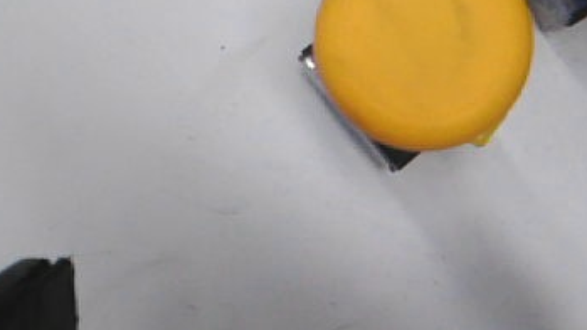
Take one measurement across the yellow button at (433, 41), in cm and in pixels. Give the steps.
Physical size: about 3.7 cm
Edges: (315, 41), (532, 41)
Size in pixels = 532 - 315 = 217 px
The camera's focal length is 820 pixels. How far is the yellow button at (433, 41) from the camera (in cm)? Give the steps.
Distance = focal length * physical size / size in pixels = 820 * 3.7 / 217 = 14.0 cm
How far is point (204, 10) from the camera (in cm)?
21.4
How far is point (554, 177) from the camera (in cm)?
21.6
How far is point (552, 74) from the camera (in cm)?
21.8
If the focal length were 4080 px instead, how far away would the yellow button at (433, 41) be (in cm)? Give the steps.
Distance = focal length * physical size / size in pixels = 4080 * 3.7 / 217 = 69.6 cm
